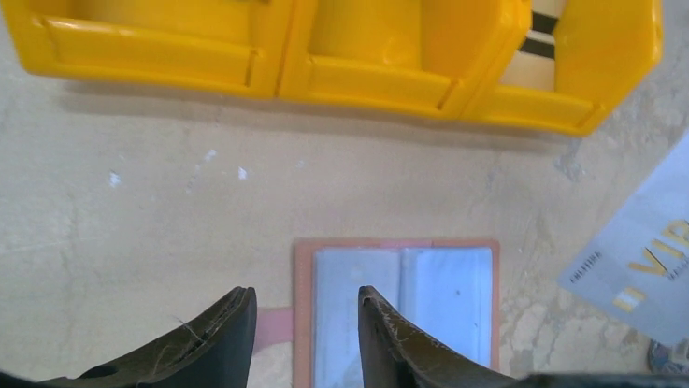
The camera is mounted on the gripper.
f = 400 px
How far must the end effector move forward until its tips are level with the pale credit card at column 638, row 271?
0.6 inches
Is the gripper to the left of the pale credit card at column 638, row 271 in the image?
Yes
